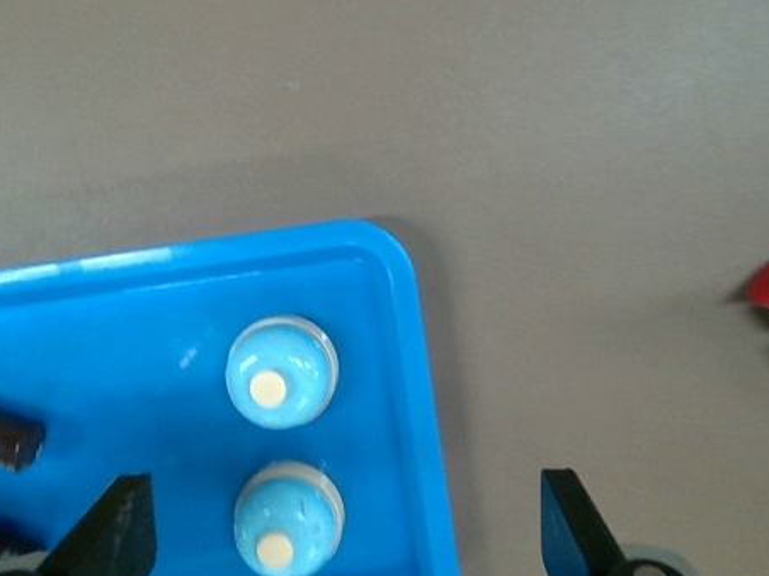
### Left of the end effector or right of it, where's the blue tray at (104, 347)? Answer in a sentence.
To center on the blue tray at (104, 347), the arm must translate left.

### how much further does the gripper need to advance to be level with the blue tray at (104, 347)
Answer in a sentence.
In the gripper's forward direction, the gap from the tips to the blue tray at (104, 347) measures 0.233 meters.

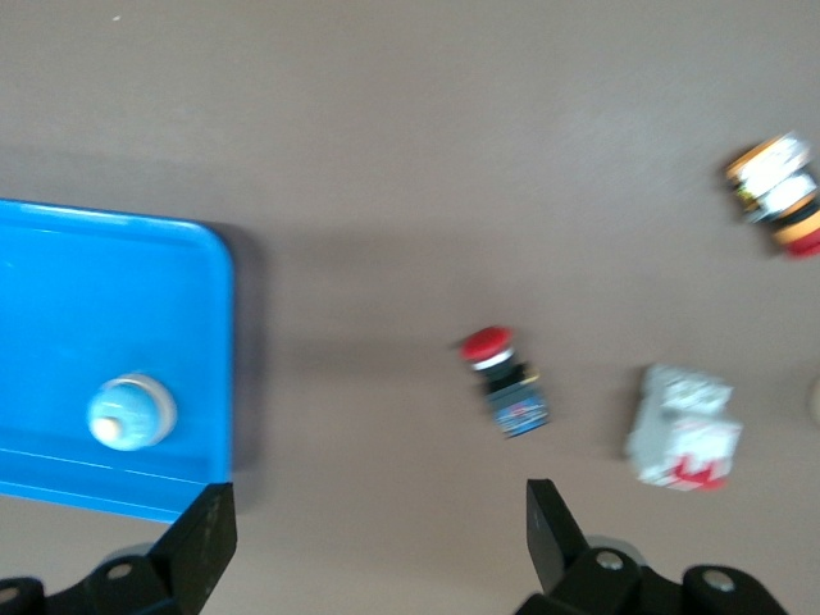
### Left of the end effector or right of it, where's the blue tray at (109, 295)? Answer in a sentence.
To center on the blue tray at (109, 295), the arm must translate left.

### how much further does the gripper need to advance to be level with the blue tray at (109, 295)
Answer in a sentence.
In the gripper's forward direction, the gap from the tips to the blue tray at (109, 295) measures 0.259 meters.

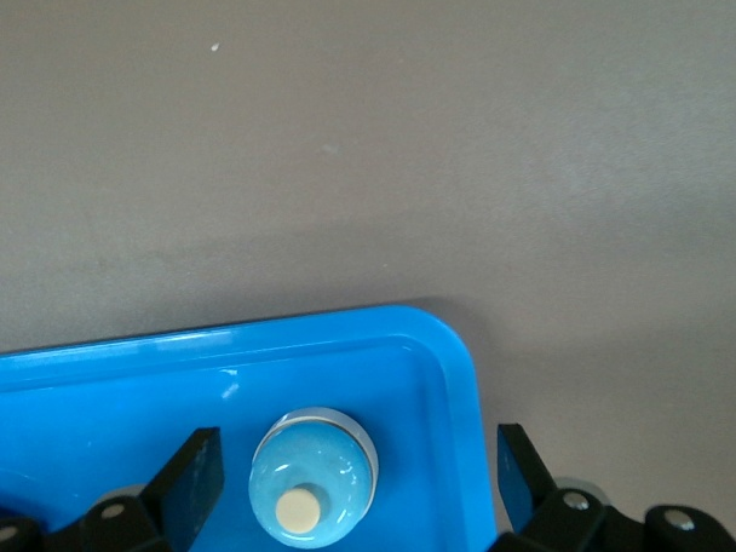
### Left of the end effector or right of it, where's the blue tray at (98, 413)? Answer in a sentence.
To center on the blue tray at (98, 413), the arm must translate left.

### how much further does the gripper need to advance to be level with the blue tray at (98, 413)
Answer in a sentence.
In the gripper's forward direction, the gap from the tips to the blue tray at (98, 413) measures 0.085 meters.

